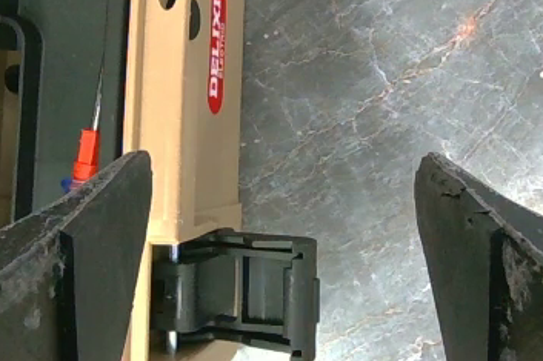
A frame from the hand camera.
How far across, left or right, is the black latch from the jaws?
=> Left: 17 mm.
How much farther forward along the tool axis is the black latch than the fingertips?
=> 25 mm.
